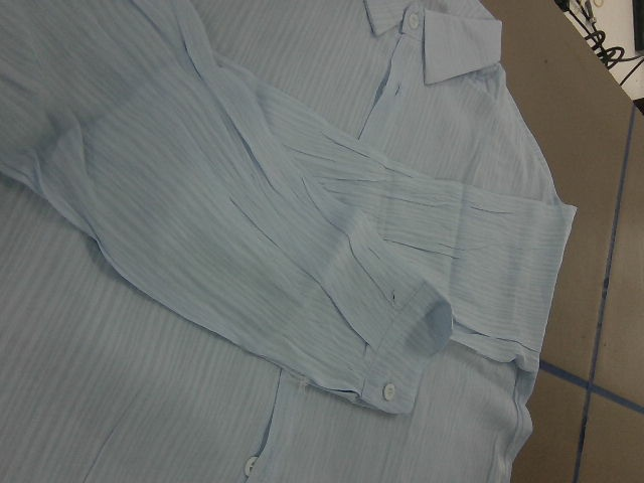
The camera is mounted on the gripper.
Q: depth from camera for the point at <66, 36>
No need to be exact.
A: About 248 mm.
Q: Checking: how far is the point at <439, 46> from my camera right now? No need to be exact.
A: Its depth is about 421 mm.
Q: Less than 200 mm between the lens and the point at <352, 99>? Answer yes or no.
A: No
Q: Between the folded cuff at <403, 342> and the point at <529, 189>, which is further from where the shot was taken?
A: The point at <529, 189> is the farther one.
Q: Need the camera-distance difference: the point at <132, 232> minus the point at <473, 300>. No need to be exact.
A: About -174 mm.
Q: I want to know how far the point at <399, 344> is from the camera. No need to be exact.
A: 376 mm.
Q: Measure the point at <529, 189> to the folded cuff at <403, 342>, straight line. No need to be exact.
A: About 238 mm.
